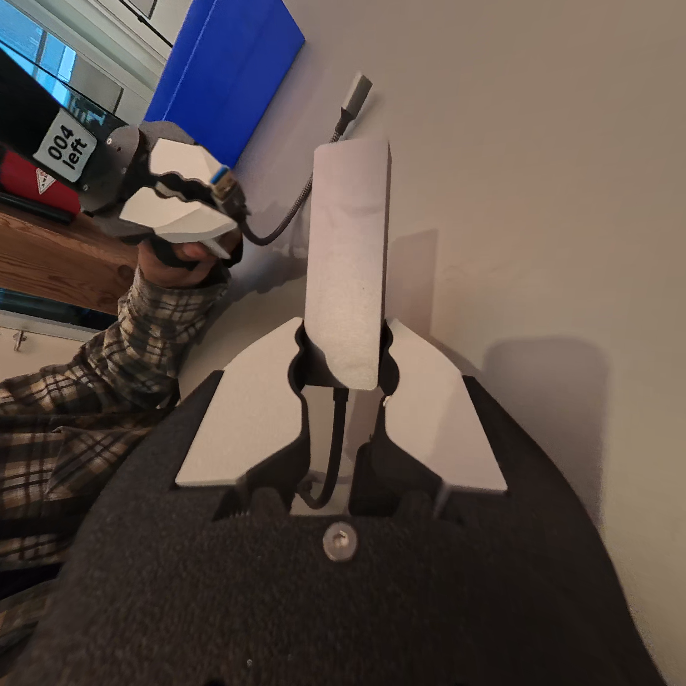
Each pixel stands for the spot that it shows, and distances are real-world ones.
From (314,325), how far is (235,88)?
456mm

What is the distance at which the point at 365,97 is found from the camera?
26.1 cm

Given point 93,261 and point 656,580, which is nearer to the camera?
point 656,580

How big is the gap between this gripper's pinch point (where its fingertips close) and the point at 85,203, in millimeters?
226

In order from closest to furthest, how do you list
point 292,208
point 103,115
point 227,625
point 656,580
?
1. point 227,625
2. point 656,580
3. point 292,208
4. point 103,115

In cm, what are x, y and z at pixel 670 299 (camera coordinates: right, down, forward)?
(13.0, -1.7, 11.5)

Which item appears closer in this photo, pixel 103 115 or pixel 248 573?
pixel 248 573

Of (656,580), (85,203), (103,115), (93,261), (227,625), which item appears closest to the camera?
(227,625)

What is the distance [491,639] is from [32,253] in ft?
2.98

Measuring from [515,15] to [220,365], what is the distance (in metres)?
0.39

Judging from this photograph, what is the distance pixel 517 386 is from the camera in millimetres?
142

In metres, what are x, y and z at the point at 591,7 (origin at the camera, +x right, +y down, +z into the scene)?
(0.138, -0.186, 0.159)

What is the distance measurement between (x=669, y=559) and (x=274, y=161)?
46.1 cm

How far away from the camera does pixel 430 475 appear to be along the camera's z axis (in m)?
0.06

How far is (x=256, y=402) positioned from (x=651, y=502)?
5.76 inches

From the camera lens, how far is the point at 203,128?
1.320 feet

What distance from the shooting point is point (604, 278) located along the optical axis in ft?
0.42

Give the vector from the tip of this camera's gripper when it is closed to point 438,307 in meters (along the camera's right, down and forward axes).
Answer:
(0.059, -0.013, 0.035)

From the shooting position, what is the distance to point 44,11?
2826mm

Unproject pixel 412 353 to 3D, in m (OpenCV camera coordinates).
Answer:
(0.025, 0.004, 0.103)

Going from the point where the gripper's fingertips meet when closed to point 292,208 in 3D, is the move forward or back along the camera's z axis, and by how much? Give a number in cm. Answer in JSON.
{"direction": "forward", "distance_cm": 15.6}

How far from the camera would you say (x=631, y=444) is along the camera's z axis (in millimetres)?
112

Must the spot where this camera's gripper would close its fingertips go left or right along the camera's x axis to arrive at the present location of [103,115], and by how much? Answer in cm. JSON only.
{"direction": "left", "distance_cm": 275.5}

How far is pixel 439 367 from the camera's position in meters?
0.10

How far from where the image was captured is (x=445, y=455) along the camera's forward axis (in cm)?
6.8

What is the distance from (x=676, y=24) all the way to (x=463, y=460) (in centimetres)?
22.6

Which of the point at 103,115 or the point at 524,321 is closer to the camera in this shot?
the point at 524,321
